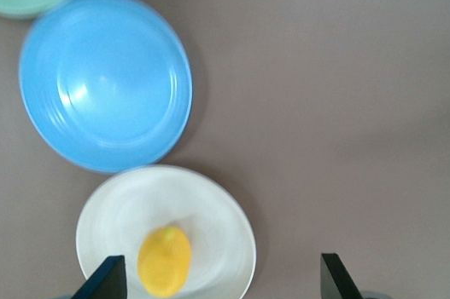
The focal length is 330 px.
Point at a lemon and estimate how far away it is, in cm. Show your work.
Position in the image: (164, 257)
Edges: (164, 227), (164, 297)
Span in pixels = 297 − 227 = 70 px
Physical span ≈ 8.0 cm
Distance = focal length × physical span ÷ span in pixels = 330 × 8.0 ÷ 70 = 37.7 cm
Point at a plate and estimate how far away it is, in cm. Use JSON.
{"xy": [142, 200], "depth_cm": 40.7}
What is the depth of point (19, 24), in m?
0.375
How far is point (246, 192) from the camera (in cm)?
40.9
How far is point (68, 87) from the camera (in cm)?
38.0
